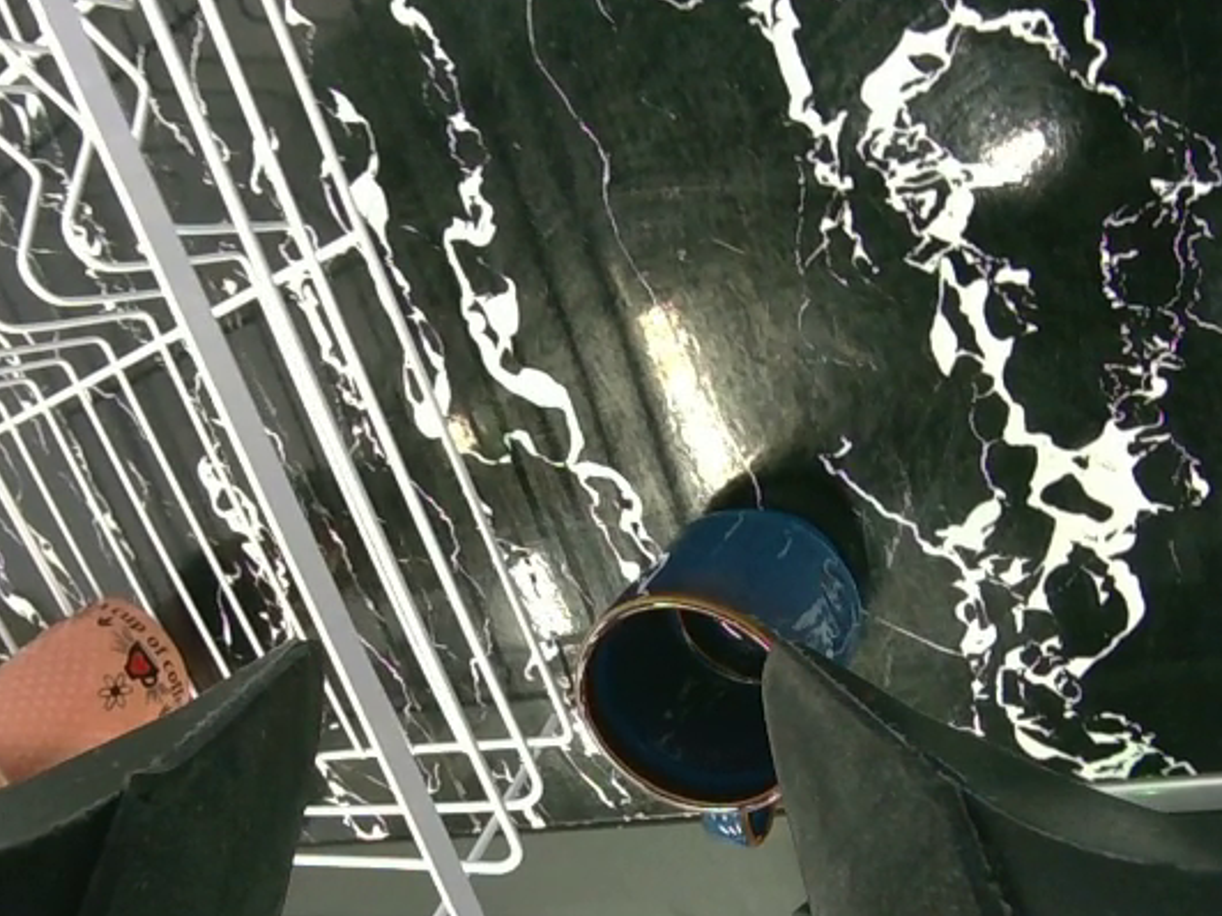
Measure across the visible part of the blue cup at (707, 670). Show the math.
True size ≈ 8.7 cm
Edges: (650, 791), (782, 512)
Apparent size = √((782 - 650)² + (791 - 512)²) = 309 px
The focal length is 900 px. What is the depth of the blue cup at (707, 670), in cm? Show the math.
Distance from the camera = focal length × true size / apparent size = 900 × 8.7 / 309 = 25.3 cm
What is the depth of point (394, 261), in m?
0.313
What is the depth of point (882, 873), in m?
0.097
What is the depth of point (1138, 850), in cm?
6.4
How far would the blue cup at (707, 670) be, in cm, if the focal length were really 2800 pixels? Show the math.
Distance from the camera = focal length × true size / apparent size = 2800 × 8.7 / 309 = 78.8 cm
